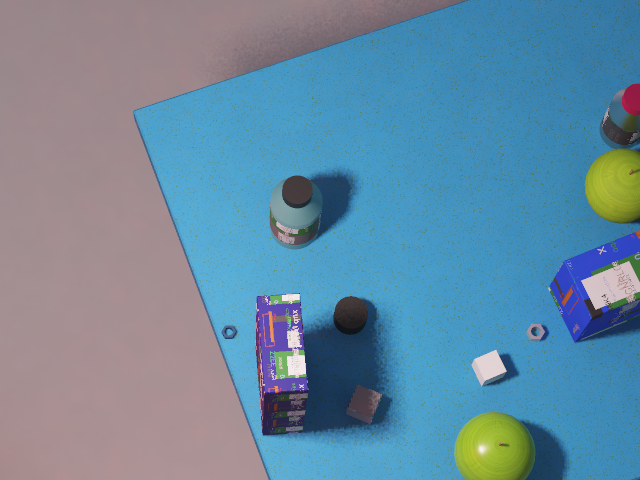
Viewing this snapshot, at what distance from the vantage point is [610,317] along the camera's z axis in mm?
1713

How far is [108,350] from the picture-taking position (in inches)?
103.22

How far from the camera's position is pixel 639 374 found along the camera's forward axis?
175.6 centimetres

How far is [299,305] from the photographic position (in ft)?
5.16

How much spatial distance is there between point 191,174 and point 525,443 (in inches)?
17.71

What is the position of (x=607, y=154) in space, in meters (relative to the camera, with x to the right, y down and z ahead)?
(0.296, -0.088, 1.770)

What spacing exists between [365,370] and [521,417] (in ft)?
0.54

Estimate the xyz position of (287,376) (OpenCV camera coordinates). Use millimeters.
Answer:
(-29, 123, 1551)

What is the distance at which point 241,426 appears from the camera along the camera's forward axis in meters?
2.59

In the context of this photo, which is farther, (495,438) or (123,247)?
(123,247)

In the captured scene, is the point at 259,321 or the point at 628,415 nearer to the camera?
the point at 259,321

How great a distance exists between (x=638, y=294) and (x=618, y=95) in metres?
0.22

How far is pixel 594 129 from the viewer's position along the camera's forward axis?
72.42 inches

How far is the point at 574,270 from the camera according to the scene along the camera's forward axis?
5.537ft

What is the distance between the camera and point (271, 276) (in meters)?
1.77

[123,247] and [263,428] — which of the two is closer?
[263,428]

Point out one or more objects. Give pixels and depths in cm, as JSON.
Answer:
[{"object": "bottle", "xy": [295, 212], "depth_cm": 170.0}, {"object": "cube", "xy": [363, 404], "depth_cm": 170.6}]

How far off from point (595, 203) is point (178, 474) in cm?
101.7
